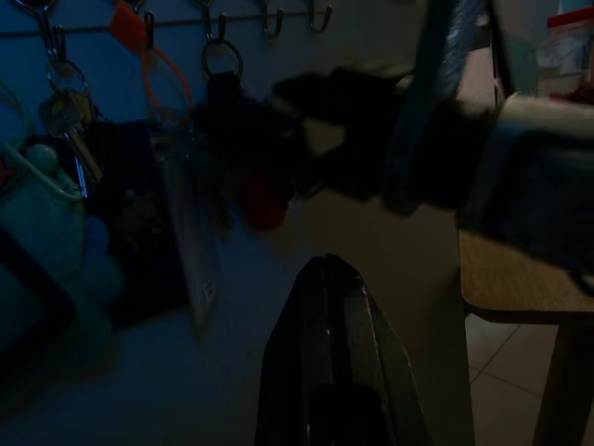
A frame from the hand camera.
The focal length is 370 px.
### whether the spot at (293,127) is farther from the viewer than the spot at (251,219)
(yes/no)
no

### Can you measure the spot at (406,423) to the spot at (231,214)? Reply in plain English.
It comes to 213 millimetres.

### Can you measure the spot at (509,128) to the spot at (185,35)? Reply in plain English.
Around 203 millimetres, point to point.

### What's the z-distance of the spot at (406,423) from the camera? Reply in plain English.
62 millimetres from the camera.

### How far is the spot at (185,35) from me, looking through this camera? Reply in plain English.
237 millimetres, roughly.

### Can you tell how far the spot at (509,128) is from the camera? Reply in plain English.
Approximately 123 millimetres.

